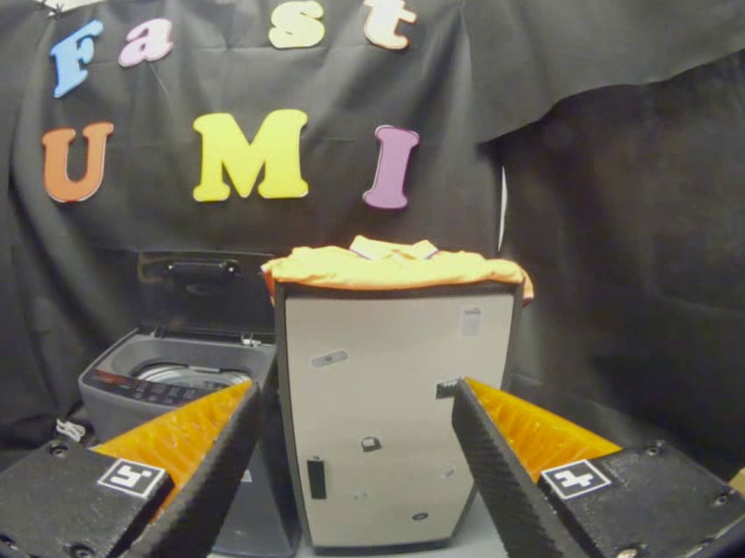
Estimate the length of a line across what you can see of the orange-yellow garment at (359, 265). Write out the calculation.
Physical span ≈ 38.8 cm
Endpoints: (270, 261), (526, 274)
Span in the image = sqrt((526 - 270)^2 + (274 - 261)^2) = 256 px
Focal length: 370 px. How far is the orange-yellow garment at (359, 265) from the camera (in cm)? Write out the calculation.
Depth = focal length * physical span / span in the image = 370 * 38.8 / 256 = 56.1 cm
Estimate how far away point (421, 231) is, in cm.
114.9
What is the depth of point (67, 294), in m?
1.010
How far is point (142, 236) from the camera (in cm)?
105.1
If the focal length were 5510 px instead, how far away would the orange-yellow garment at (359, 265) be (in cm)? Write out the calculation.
Depth = focal length * physical span / span in the image = 5510 * 38.8 / 256 = 835.1 cm
